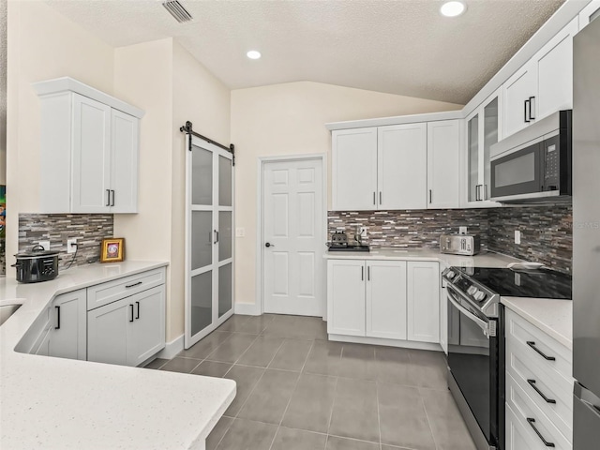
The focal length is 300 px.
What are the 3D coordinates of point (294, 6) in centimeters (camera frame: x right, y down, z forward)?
(-4, -174, 236)

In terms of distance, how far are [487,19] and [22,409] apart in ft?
9.92

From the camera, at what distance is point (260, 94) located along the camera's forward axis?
4117 mm

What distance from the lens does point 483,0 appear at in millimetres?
1907

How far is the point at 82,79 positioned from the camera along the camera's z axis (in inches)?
105

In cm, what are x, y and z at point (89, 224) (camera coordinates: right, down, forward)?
(-197, 0, 277)

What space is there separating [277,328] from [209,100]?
2898 mm

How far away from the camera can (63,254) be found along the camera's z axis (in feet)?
8.23

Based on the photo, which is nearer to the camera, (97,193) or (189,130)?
(97,193)

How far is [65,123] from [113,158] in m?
0.45

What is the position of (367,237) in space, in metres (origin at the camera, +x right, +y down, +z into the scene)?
(0.85, 0.16, 3.72)

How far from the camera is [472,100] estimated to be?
9.34 ft

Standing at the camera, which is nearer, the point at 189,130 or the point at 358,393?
the point at 358,393

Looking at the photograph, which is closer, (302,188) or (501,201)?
(501,201)

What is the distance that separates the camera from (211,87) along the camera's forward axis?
3650 millimetres

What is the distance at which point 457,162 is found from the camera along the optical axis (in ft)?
10.4

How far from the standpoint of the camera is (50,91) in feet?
7.40

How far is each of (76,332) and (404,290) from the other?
2754mm

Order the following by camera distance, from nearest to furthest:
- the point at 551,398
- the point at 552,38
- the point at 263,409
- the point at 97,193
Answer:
the point at 551,398
the point at 552,38
the point at 263,409
the point at 97,193

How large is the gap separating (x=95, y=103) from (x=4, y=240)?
4.13 feet

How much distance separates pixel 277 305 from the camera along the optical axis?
4172 mm

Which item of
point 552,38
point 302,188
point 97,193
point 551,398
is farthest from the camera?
point 302,188

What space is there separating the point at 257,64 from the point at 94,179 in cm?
218
